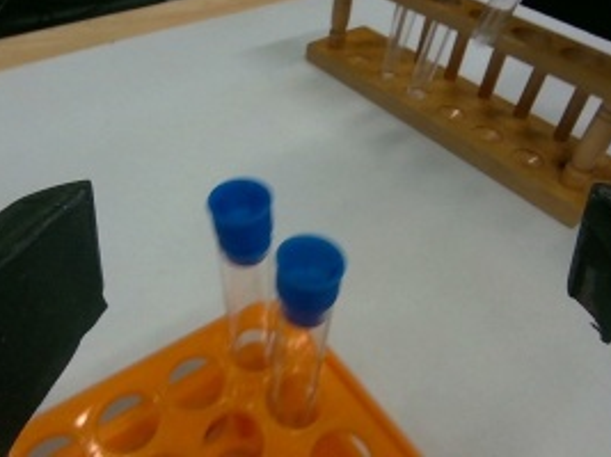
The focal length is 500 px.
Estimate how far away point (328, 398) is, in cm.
15.6
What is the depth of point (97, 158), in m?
0.31
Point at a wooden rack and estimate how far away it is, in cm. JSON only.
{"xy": [545, 163], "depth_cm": 30.9}
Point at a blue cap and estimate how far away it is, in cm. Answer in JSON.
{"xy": [239, 199], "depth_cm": 12.6}
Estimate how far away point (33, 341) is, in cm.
7.0
